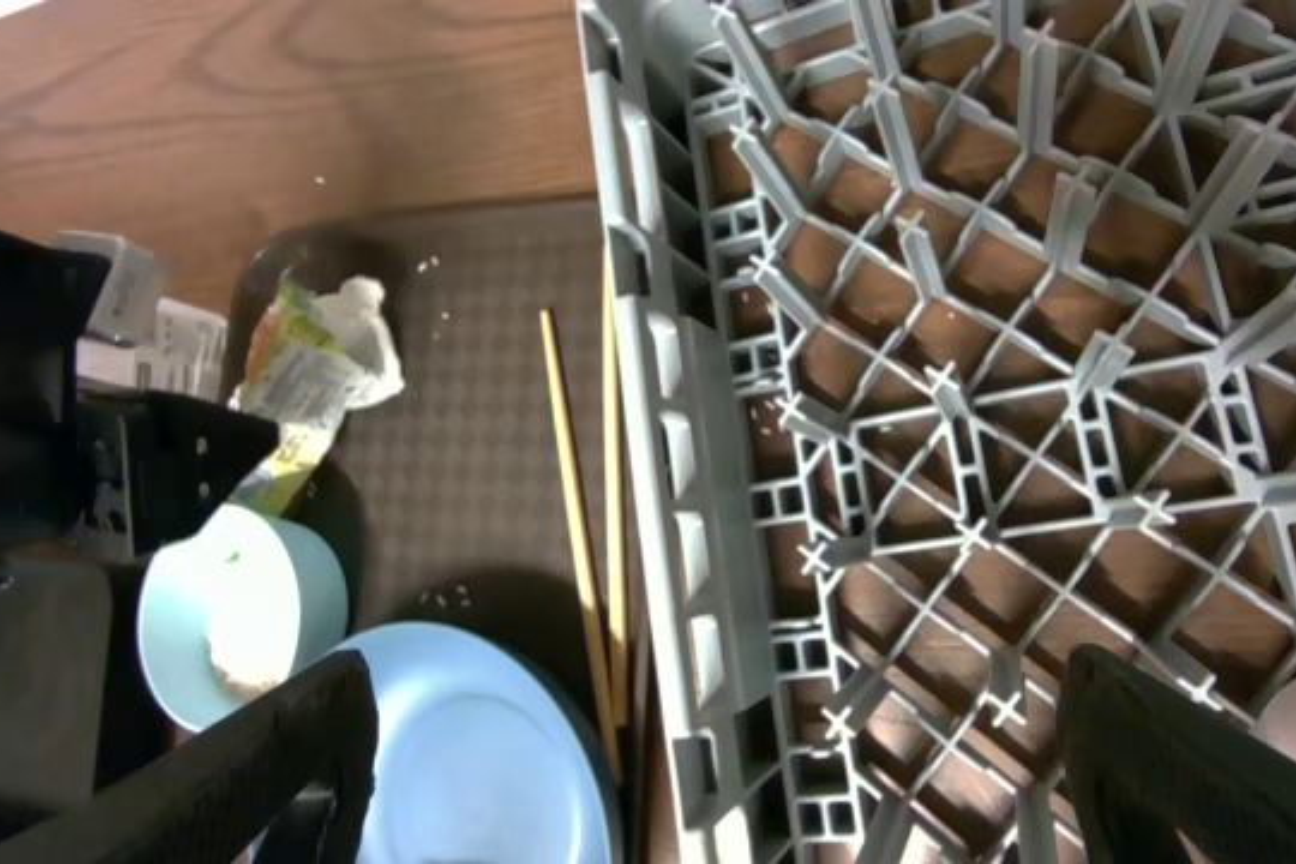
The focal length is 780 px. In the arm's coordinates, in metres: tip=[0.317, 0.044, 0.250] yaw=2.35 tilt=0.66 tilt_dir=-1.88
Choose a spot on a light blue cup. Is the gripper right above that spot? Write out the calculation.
Light blue cup: pixel (253, 541)
Where the gripper would land: (927, 596)
Gap right in the image: about -0.359 m
Gap up in the image: about 0.022 m
Image right, in the arm's axes = (cos(yaw), sin(yaw)) = (cos(2.35), sin(2.35)) = (-0.703, 0.711)
Image up, in the arm's axes = (-sin(yaw), cos(yaw)) = (-0.711, -0.703)
Move = gap right * image right + gap up * image up = -0.359 * (-0.703, 0.711) + 0.022 * (-0.711, -0.703) = (0.237, -0.271) m
Target = tip + move = (0.317, 0.044) + (0.237, -0.271) = (0.554, -0.227) m
Distance to move = sqrt(0.237^2 + (-0.271)^2) = 0.360 m
Lined up (within 0.02 m)? 0.360 >= 0.02, so no
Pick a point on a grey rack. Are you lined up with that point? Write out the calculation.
Grey rack: pixel (759, 159)
Where the gripper would land: (927, 596)
Gap right in the image: about -0.052 m
Gap up in the image: about 0.169 m
Image right, in the arm's axes = (cos(yaw), sin(yaw)) = (cos(2.35), sin(2.35)) = (-0.703, 0.711)
Image up, in the arm's axes = (-sin(yaw), cos(yaw)) = (-0.711, -0.703)
Move = gap right * image right + gap up * image up = -0.052 * (-0.703, 0.711) + 0.169 * (-0.711, -0.703) = (-0.084, -0.156) m
Target = tip + move = (0.317, 0.044) + (-0.084, -0.156) = (0.233, -0.112) m
Distance to move = sqrt((-0.084)^2 + (-0.156)^2) = 0.177 m
Lined up (within 0.02 m)? 0.177 >= 0.02, so no
